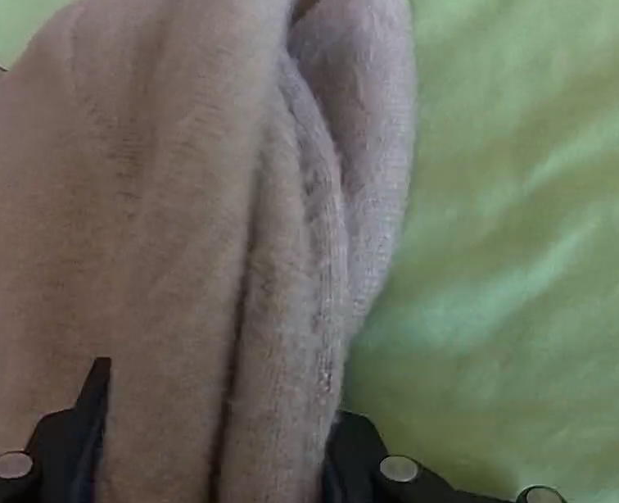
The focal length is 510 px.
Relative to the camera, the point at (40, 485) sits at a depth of 7.1 cm.
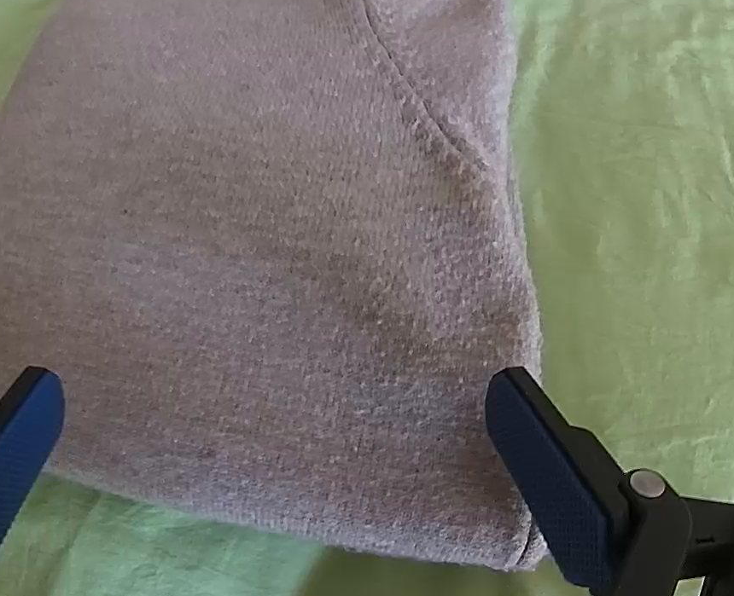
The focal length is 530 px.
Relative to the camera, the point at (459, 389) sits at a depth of 12.6 cm.
